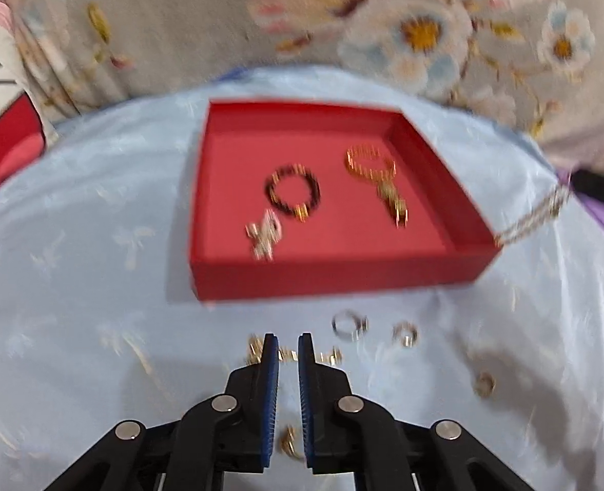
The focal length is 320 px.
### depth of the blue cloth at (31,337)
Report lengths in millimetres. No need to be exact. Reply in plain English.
Estimated at 161 mm.

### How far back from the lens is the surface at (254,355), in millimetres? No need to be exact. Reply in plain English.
188 mm, roughly.

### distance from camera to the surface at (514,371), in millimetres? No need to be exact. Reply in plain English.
That's 196 mm.

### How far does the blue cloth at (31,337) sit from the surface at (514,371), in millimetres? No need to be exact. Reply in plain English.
roughly 373 mm

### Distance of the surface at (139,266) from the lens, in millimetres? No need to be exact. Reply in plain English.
Estimated at 225 mm.

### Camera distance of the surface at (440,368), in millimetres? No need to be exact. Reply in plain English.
196 mm or so.

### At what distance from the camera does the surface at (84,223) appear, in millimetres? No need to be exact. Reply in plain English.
250 mm.

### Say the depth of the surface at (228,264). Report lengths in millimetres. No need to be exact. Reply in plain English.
183 mm.

